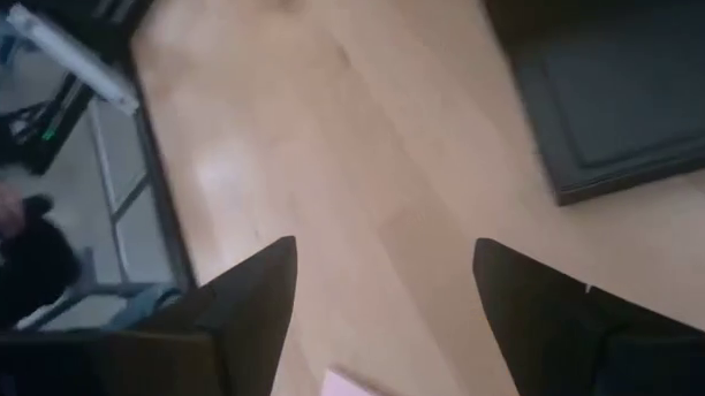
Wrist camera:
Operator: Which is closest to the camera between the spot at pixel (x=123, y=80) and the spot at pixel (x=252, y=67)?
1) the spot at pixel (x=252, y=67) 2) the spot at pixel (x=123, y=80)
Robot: 1
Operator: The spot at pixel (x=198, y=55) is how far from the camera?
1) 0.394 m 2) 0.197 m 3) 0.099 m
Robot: 1
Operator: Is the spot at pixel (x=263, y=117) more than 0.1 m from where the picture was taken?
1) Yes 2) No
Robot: 1
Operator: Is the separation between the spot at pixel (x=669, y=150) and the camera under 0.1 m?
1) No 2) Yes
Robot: 1
